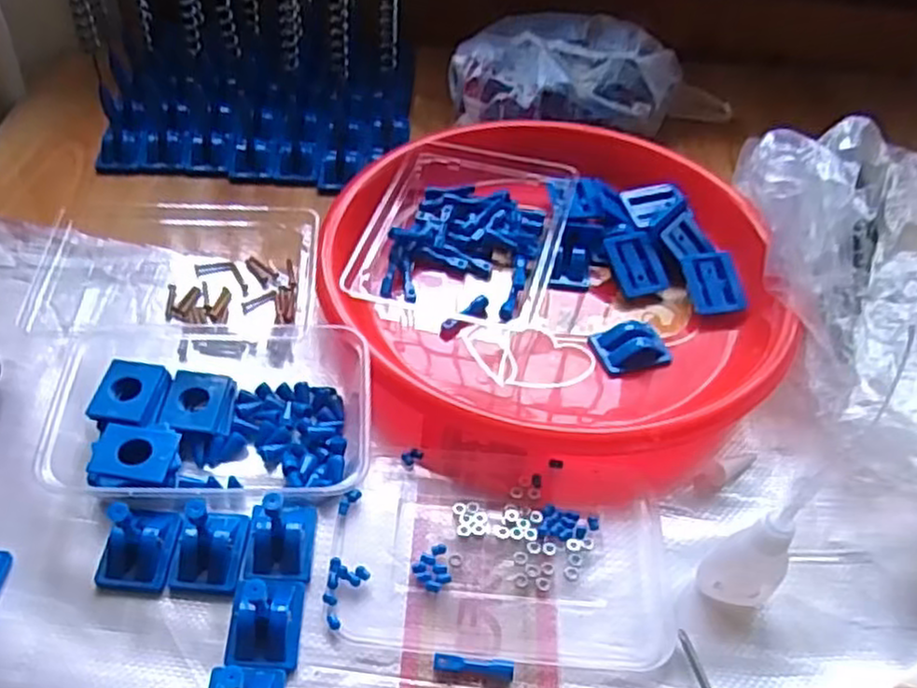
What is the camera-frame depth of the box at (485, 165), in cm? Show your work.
Edge pixels: (326, 313), (557, 126)
Real size parallel to the image plane ≈ 20.2 cm
Apparent size = √((557 - 326)² + (313 - 126)²) = 297 px
Focal length ≈ 740 px
Distance from the camera = focal length · real size / apparent size = 740 · 20.2 / 297 = 50.3 cm
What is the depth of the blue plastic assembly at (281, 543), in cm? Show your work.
Edge pixels: (279, 493), (269, 577)
Real size parallel to the image plane ≈ 4.3 cm
Apparent size = √((279 - 269)² + (577 - 493)²) = 85 px
Distance from the camera = focal length · real size / apparent size = 740 · 4.3 / 85 = 37.4 cm
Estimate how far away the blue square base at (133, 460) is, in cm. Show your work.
Edge pixels: (88, 460), (180, 460)
Real size parallel to the image plane ≈ 4.8 cm
Apparent size = 180 - 88 = 92 px
Distance from the camera = focal length · real size / apparent size = 740 · 4.8 / 92 = 38.6 cm
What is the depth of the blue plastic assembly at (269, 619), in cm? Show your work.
Edge pixels: (272, 578), (260, 667)
Real size parallel to the image plane ≈ 4.2 cm
Apparent size = √((272 - 260)² + (667 - 578)²) = 90 px
Distance from the camera = focal length · real size / apparent size = 740 · 4.2 / 90 = 34.5 cm
